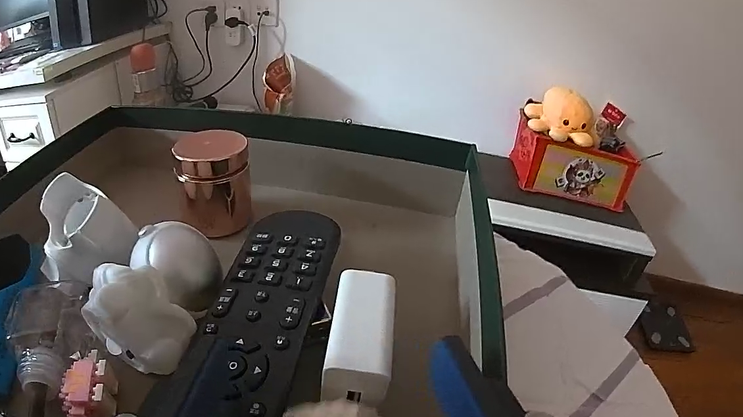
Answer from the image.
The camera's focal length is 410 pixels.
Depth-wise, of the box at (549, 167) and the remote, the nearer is the remote.
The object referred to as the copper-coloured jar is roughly 6.4 centimetres long.
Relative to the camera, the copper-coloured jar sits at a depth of 21.6 centimetres.
